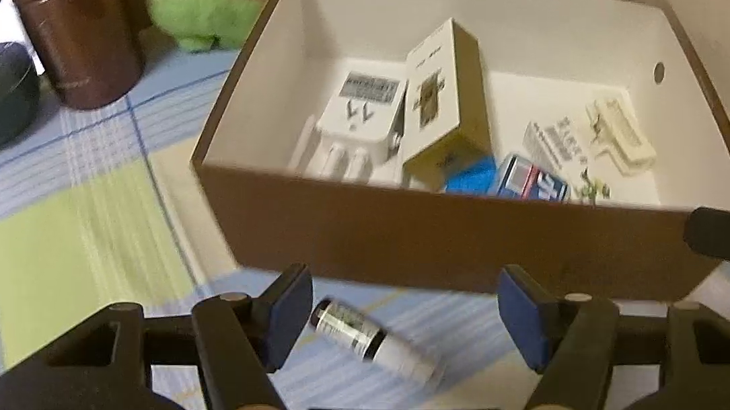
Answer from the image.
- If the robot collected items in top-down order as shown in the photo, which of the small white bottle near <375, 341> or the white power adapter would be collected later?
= the small white bottle
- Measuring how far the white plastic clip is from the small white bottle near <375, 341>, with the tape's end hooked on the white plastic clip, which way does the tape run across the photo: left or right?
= left
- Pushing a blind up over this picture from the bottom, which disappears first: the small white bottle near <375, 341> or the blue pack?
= the small white bottle
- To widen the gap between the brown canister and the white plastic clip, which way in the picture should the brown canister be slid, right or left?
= left
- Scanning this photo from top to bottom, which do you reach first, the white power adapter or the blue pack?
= the white power adapter
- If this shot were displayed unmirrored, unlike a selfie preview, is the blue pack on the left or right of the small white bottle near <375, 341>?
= right
